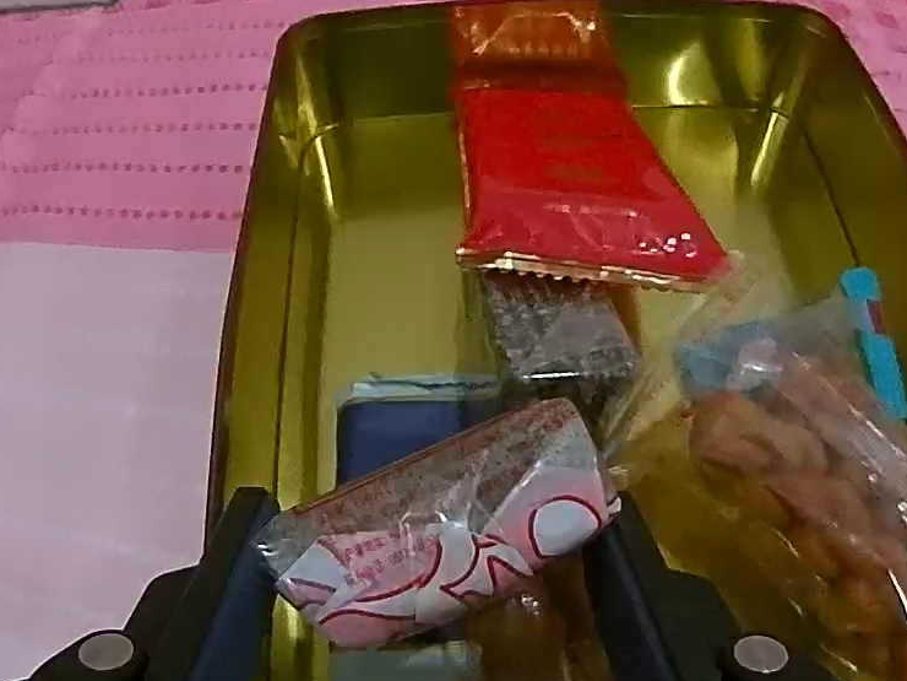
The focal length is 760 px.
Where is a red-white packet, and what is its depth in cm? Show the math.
Pixel: (445, 540)
Opposite edges: (291, 603), (598, 461)
Size in the image = sqrt((598 - 291)**2 + (603 - 461)**2) = 338 px
Physical size ~ 4.7 cm
Depth = focal length * physical size / size in the image = 760 * 4.7 / 338 = 10.6 cm
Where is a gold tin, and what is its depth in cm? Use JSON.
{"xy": [249, 338], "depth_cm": 16.0}
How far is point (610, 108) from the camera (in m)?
0.214
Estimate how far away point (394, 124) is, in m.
0.243
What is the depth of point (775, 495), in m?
0.122
